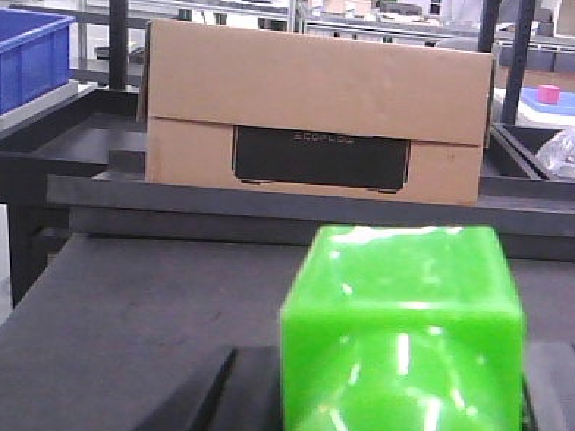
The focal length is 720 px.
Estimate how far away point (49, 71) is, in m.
1.595
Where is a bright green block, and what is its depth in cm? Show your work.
Position in the image: (402, 321)
Opposite edges: (283, 395), (521, 401)
Span in the image = sqrt((521 - 283)**2 + (401 - 395)**2) = 238 px
True span ~ 2.9 cm
Distance = focal length * true span / span in the image = 720 * 2.9 / 238 = 8.8 cm
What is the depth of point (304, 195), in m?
0.957
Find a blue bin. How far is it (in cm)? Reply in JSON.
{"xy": [2, 56], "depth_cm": 140.0}
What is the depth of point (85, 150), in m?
1.459
